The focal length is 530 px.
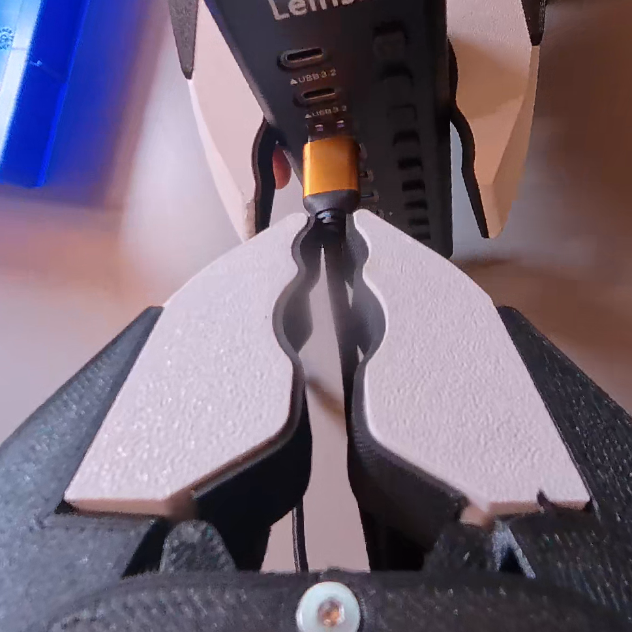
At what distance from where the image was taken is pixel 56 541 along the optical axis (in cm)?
6.4

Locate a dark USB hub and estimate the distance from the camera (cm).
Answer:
[336,10], 10.2 cm

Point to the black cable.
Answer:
(340, 308)

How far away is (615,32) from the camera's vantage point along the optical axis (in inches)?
9.67

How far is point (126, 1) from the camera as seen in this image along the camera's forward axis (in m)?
0.310

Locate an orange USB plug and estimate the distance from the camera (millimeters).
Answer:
[329, 169], 136 millimeters

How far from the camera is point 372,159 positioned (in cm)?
15.1

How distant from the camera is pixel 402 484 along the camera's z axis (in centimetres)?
7.1

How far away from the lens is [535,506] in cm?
6.6

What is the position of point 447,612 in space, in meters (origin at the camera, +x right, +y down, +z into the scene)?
(0.013, 0.028, 0.054)

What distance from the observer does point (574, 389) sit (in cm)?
8.0

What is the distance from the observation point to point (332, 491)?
0.267 meters
